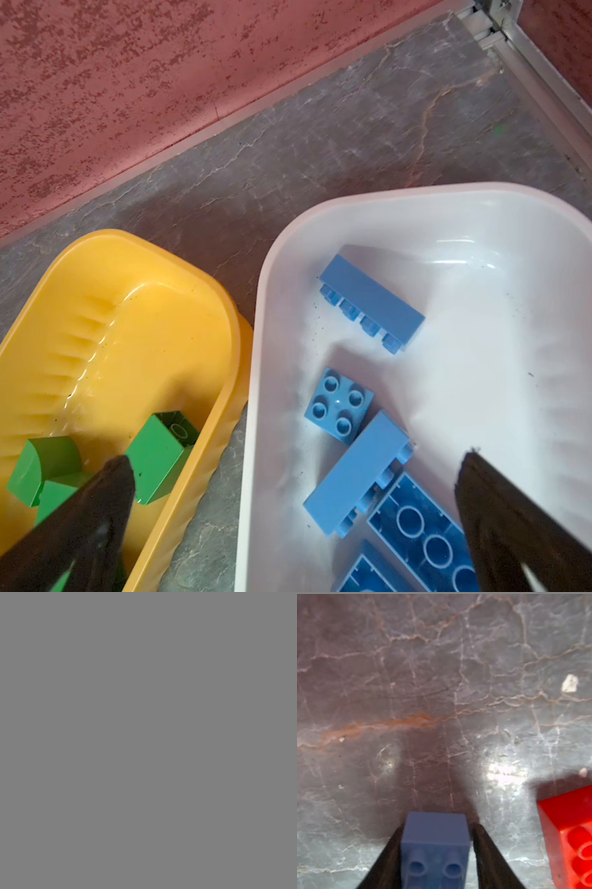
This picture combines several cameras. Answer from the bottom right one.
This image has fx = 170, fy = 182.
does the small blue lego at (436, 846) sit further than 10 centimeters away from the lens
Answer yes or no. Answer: No.
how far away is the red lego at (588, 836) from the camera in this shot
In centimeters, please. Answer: Approximately 7.3 centimeters.
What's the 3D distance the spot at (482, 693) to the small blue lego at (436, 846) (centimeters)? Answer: Roughly 6.6 centimeters in a straight line.
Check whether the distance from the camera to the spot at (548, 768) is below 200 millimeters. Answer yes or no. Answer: Yes.
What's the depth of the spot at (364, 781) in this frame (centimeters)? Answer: Close to 8.6 centimeters.
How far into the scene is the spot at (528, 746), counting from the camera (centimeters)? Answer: About 8.2 centimeters from the camera.
